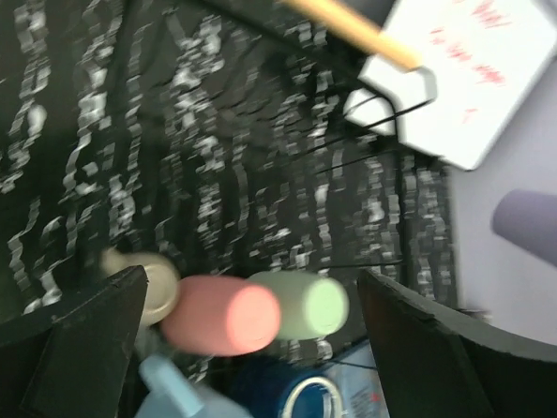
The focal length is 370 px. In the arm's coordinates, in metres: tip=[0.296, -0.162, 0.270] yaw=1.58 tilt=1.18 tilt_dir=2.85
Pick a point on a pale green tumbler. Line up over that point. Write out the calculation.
Pale green tumbler: at (314, 300)
Going straight down, the gripper lands at: (103, 292)
Offset right in the image ~ 0.155 m
Offset up in the image ~ -0.005 m
Image right, in the arm's axes = (cos(yaw), sin(yaw)) = (cos(1.58), sin(1.58)) = (-0.009, 1.000)
Image up, in the arm's axes = (-sin(yaw), cos(yaw)) = (-1.000, -0.009)
Move = offset right * image right + offset up * image up = 0.155 * (-0.009, 1.000) + (-0.005) * (-1.000, -0.009) = (0.004, 0.155) m
New position = tip + move = (0.296, -0.162) + (0.004, 0.155) = (0.300, -0.007) m
Distance to move = sqrt(0.004**2 + 0.155**2) = 0.155 m
Already lined up (within 0.02 m)? 0.155 >= 0.02, so no
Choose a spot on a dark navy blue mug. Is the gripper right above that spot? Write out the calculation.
Dark navy blue mug: at (295, 405)
Going straight down, the gripper lands at: (103, 292)
Offset right in the image ~ 0.154 m
Offset up in the image ~ -0.100 m
Image right, in the arm's axes = (cos(yaw), sin(yaw)) = (cos(1.58), sin(1.58)) = (-0.009, 1.000)
Image up, in the arm's axes = (-sin(yaw), cos(yaw)) = (-1.000, -0.009)
Move = offset right * image right + offset up * image up = 0.154 * (-0.009, 1.000) + (-0.100) * (-1.000, -0.009) = (0.099, 0.155) m
New position = tip + move = (0.296, -0.162) + (0.099, 0.155) = (0.395, -0.007) m
Distance to move = sqrt(0.099**2 + 0.155**2) = 0.184 m
Lined up (within 0.02 m)? 0.184 >= 0.02, so no
